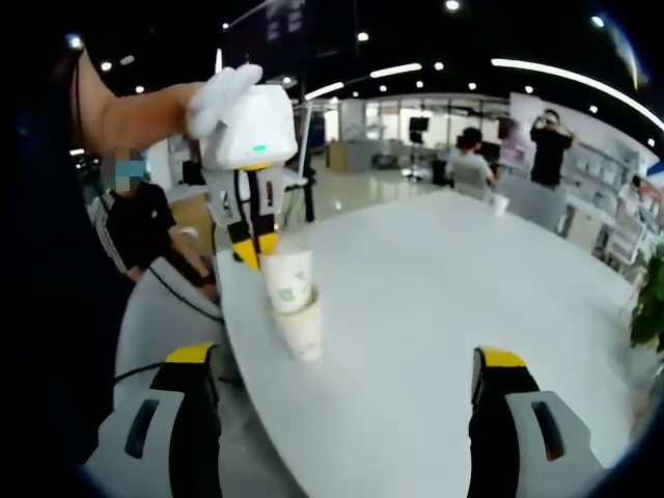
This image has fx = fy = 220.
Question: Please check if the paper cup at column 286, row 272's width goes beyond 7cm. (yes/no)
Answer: no

